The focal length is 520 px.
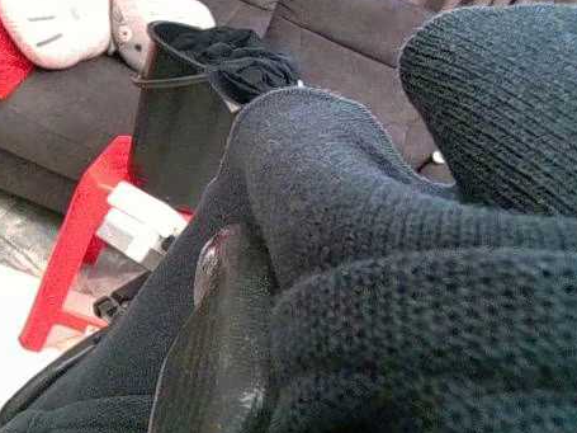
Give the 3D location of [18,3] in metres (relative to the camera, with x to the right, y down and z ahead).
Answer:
(-0.540, -0.427, 0.986)

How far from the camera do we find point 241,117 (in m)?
0.112

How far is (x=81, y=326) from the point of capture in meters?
0.977

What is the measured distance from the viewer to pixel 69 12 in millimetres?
1092

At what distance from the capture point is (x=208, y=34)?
2.874ft

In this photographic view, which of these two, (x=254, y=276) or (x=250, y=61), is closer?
(x=254, y=276)

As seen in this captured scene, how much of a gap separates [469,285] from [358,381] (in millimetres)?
19

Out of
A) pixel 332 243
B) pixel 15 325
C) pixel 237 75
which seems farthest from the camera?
pixel 15 325

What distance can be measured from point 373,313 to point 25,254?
1.288 meters

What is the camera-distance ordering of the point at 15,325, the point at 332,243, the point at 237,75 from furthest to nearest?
the point at 15,325, the point at 237,75, the point at 332,243

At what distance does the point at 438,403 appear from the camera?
0.065m

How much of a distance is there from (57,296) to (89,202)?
20.6 cm

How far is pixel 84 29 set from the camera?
113.7cm

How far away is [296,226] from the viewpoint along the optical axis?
6.4 centimetres

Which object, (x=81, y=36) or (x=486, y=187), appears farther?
(x=81, y=36)

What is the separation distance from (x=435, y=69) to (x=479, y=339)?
0.113 feet

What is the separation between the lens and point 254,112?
0.108 meters

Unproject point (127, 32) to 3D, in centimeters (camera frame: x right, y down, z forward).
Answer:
(-38.7, -44.2, 120.6)

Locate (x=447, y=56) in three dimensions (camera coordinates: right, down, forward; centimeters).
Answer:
(2.0, -2.1, 6.7)

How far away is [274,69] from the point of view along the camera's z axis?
782 millimetres

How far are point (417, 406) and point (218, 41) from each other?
0.876 m

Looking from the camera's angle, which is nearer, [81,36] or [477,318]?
[477,318]

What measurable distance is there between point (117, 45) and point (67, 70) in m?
0.160
